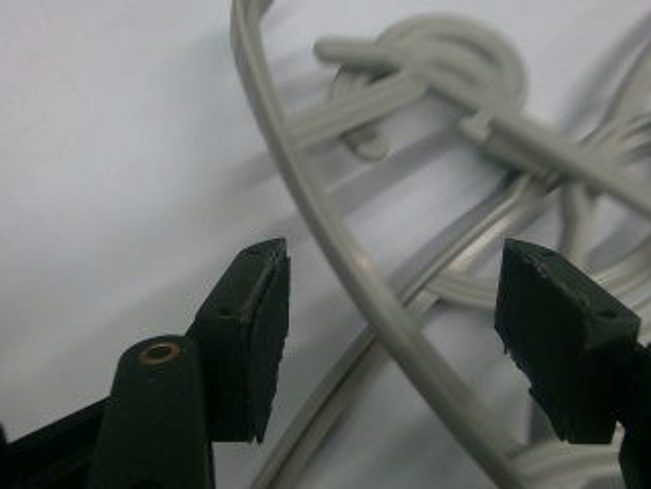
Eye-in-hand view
Which is more close to camera, point (x=462, y=190) or point (x=352, y=365)?
point (x=352, y=365)

Camera distance of point (x=265, y=172), in centimetres?
16.8

Can you tell how far point (x=418, y=113) is from the camera, in centimetres?
17.5

Distance of point (x=527, y=237) from the lens, in centimetres?
15.6

